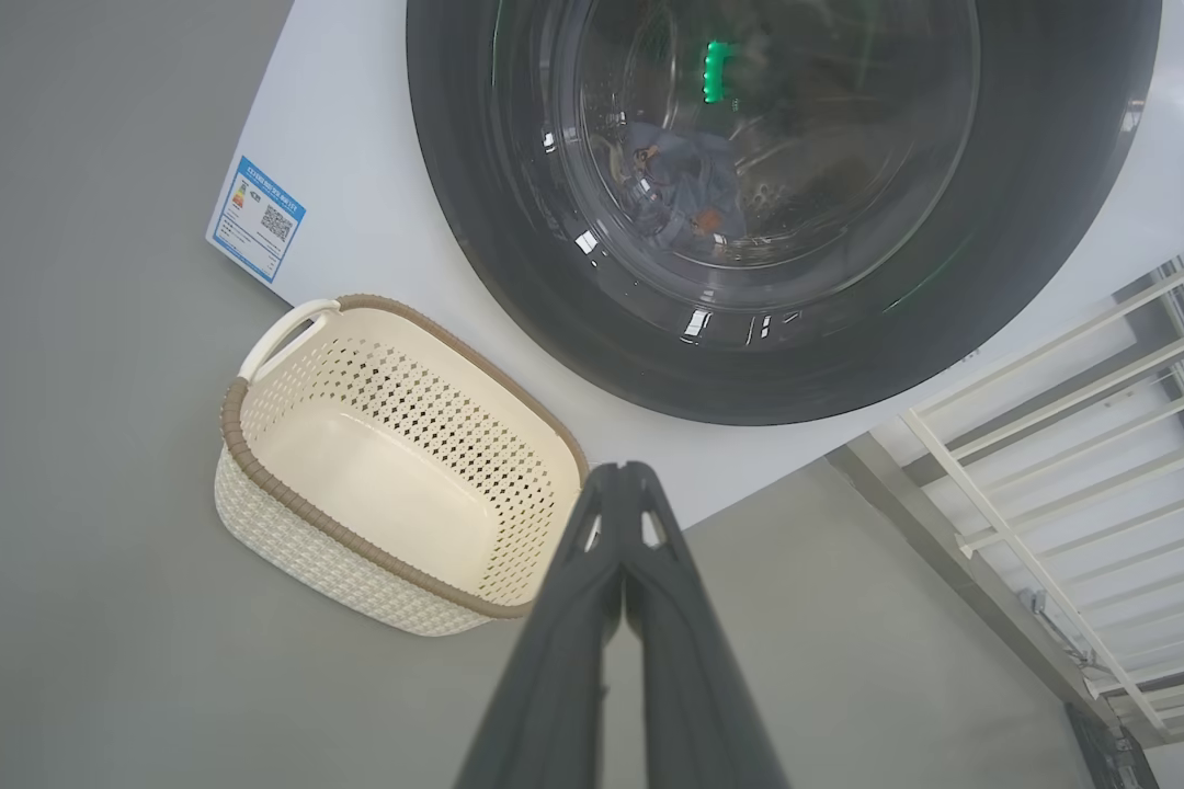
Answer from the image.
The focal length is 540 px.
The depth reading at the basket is 21.6 inches.
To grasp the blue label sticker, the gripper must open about 2.9 inches.
